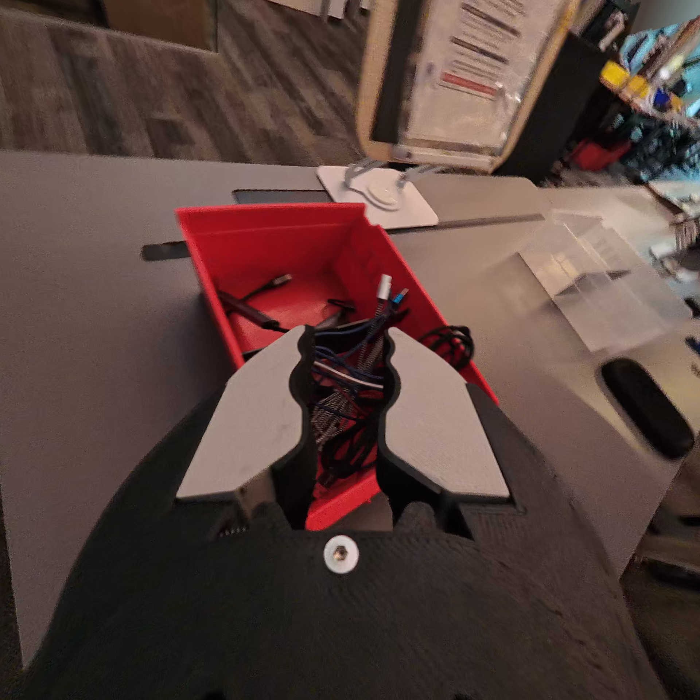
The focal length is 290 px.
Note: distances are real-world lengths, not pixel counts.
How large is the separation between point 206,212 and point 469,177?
29.59 inches

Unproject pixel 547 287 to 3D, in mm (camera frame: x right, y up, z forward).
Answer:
(422, 133, 628)

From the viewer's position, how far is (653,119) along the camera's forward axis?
11.265 feet

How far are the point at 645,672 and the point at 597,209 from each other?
5.004 ft

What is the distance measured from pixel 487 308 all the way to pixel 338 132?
7.215ft

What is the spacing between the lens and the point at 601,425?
48.4 cm

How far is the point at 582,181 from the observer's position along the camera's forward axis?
139.96 inches

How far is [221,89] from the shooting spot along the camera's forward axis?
1.857 m

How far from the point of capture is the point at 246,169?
1.559 ft

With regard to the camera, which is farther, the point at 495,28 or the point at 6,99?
the point at 6,99

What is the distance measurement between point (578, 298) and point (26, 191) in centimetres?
84.9

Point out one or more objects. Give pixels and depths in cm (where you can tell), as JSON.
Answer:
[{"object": "grey table", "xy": [94, 303], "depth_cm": 29.6}, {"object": "black oblong case", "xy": [644, 405], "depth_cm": 51.9}, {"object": "red bin", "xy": [265, 242], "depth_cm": 33.4}, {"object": "silver plug", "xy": [384, 286], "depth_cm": 30.4}, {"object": "short cable", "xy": [246, 310]}, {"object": "coiled black cable", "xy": [450, 344]}]

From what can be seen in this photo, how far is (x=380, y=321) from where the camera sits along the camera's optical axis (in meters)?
0.315

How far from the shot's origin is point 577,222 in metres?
0.657

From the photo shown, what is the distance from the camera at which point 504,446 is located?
0.239 feet

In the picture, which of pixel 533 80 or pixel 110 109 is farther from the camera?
pixel 110 109

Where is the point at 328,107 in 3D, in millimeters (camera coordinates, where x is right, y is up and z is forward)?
(-166, 1858, 2246)

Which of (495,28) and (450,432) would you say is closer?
(450,432)
